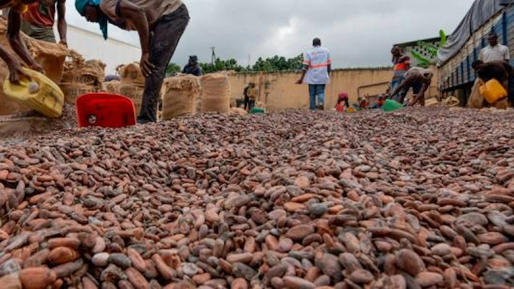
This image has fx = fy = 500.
Given the dark trousers seen at (161, 58) and the yellow plastic jerrycan seen at (37, 93), the farther one from the lens is the dark trousers.
Physically, the yellow plastic jerrycan seen at (37, 93) is about 1.4 feet in length.
Measured across, the yellow plastic jerrycan seen at (37, 93) comes to 0.8 feet.
A ruler laid along the dark trousers seen at (161, 58) would read about 3.2 feet.
